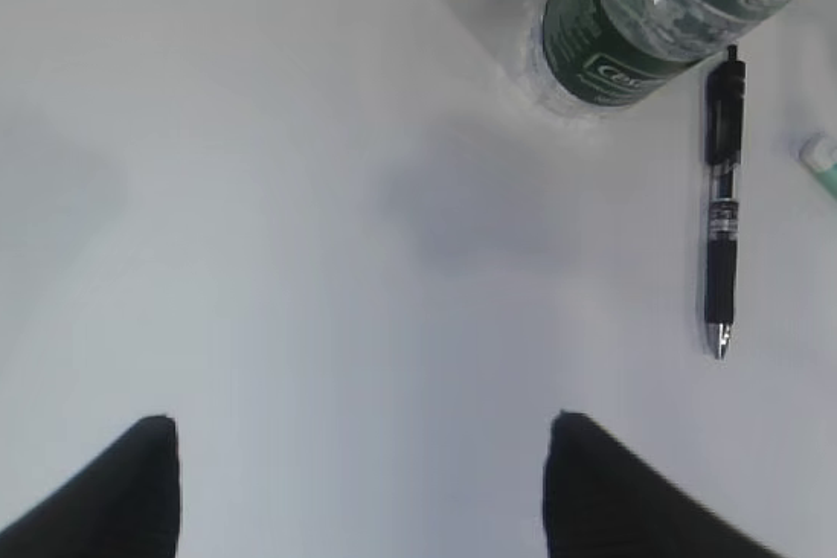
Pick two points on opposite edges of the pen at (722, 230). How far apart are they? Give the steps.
True size ~ 13.8 cm
Edges: (719, 359), (726, 61)
Size in the image = sqrt((726 - 719)**2 + (359 - 61)**2) = 298 px
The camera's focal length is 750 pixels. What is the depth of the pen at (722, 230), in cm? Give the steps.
Depth = focal length * true size / size in the image = 750 * 13.8 / 298 = 34.7 cm
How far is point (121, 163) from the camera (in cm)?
32.5
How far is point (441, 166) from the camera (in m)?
0.341
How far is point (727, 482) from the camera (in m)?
0.343
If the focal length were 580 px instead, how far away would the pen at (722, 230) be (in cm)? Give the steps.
Depth = focal length * true size / size in the image = 580 * 13.8 / 298 = 26.9 cm
